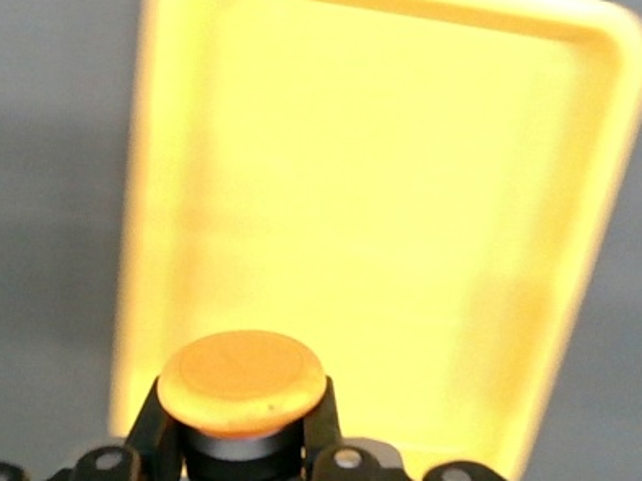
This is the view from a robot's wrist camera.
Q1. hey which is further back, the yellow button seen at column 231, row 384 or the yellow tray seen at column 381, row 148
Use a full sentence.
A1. Between the yellow tray seen at column 381, row 148 and the yellow button seen at column 231, row 384, the one that lies farther from the camera is the yellow tray.

